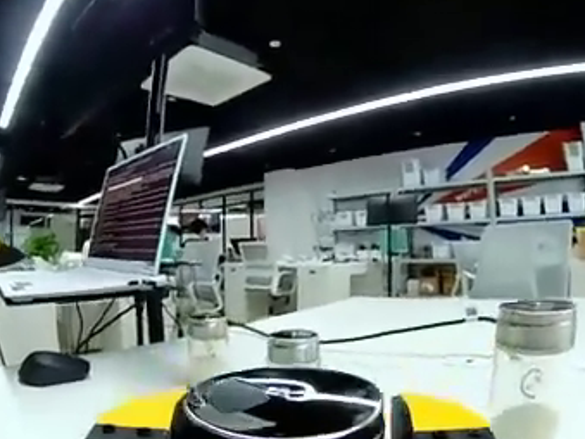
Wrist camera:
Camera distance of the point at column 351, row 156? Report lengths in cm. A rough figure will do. Roughly 557 centimetres.
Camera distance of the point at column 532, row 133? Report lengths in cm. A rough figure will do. Roughly 410 centimetres.
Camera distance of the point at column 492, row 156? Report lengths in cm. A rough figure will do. Roughly 446 centimetres.
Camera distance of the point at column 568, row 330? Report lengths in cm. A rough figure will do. Roughly 16 centimetres.
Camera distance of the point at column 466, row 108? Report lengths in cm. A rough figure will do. Roughly 430 centimetres.
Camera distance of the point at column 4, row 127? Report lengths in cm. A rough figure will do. Roughly 350 centimetres.
